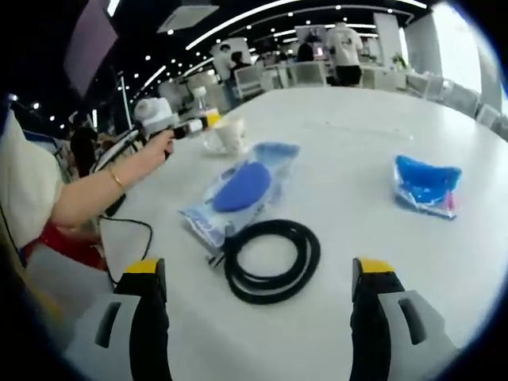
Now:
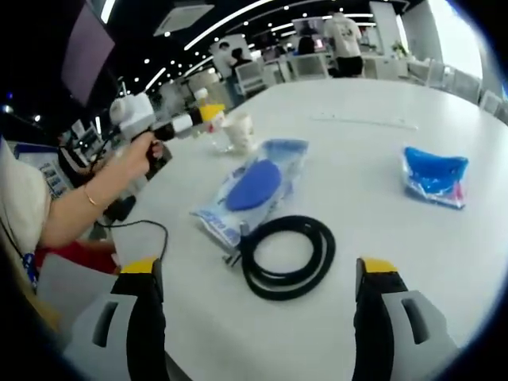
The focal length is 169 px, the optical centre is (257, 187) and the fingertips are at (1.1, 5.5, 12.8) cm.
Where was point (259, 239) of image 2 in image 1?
[243, 241]
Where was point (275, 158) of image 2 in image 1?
[266, 161]
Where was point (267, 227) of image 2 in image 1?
[253, 229]
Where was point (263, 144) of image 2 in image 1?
[255, 146]
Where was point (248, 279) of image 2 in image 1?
[230, 281]
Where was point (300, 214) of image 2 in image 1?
[286, 218]
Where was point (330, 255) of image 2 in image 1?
[315, 260]
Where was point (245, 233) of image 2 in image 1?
[230, 234]
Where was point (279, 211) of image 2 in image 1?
[266, 214]
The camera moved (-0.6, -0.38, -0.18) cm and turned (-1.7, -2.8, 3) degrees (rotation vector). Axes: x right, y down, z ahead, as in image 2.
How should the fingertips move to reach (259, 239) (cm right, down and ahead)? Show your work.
Same point in image 1: (243, 241)
Lens distortion: small
Corrected for the turn = (243, 241) rotated by (1.7, 2.8, -3) degrees = (254, 236)
Shift in x = 254 − 259 = -5 px, too small to triangulate
Depth ≈ 20.5 cm
Right of the camera ≈ 0.2 cm
Down from the camera ≈ 6.6 cm
From the fingertips = (right, down, depth) − fingertips = (0.2, 6.6, 20.5) − (1.1, 5.5, 12.8) = (-0.9, 1.1, 7.7) cm
Between the fingers? no
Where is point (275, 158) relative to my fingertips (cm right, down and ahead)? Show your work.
Same point in image 1: (266, 161)
Lens distortion: small
Corrected for the turn = (266, 161) rotated by (1.7, 2.8, -3) degrees = (273, 155)
Shift in y = 155 − 158 = -3 px, too small to triangulate
Depth ≈ 29.7 cm
Right of the camera ≈ 3.3 cm
Down from the camera ≈ -5.2 cm
From the fingertips = (right, down, depth) − fingertips = (3.3, -5.2, 29.7) − (1.1, 5.5, 12.8) = (2.2, -10.7, 16.9) cm
Between the fingers? no
